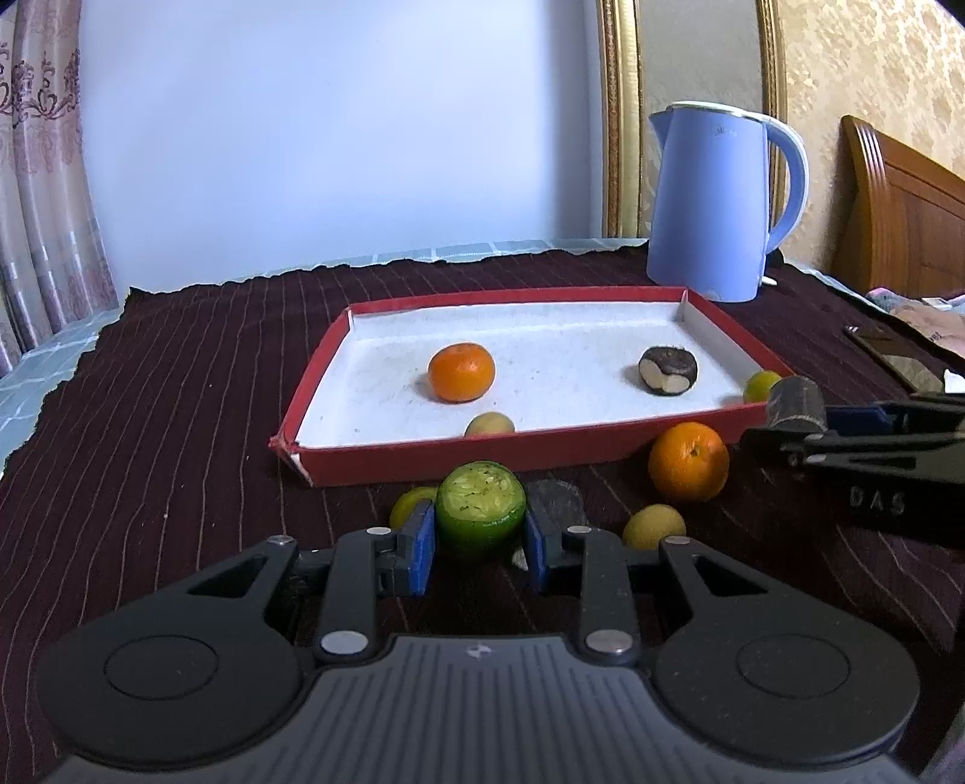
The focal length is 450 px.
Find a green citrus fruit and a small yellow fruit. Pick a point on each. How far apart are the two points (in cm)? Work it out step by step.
Green citrus fruit: pixel (480, 508), depth: about 13.8 cm
Small yellow fruit: pixel (490, 424), depth: about 23.9 cm
Offset across the image: about 2.2 cm
Depth offset = 23.9 - 13.8 = 10.1 cm
Distance = sqrt(offset across the image^2 + depth offset^2) = sqrt(2.2^2 + 10.1^2) = 10.3 cm
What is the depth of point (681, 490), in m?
0.205
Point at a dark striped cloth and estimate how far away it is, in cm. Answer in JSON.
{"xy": [181, 392], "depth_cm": 33.3}
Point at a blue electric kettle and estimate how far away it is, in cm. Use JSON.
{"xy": [718, 202], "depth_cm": 41.8}
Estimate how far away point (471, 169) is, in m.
0.826
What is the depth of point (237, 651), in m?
0.053
